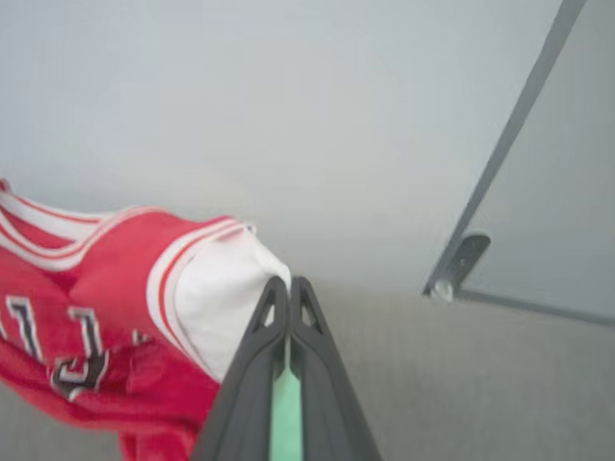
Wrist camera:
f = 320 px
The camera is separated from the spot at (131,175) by 455 mm.
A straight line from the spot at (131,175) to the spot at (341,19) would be 354 mm long.
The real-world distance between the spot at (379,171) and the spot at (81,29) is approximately 392 mm.
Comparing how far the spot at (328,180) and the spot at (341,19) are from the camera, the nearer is the spot at (341,19).
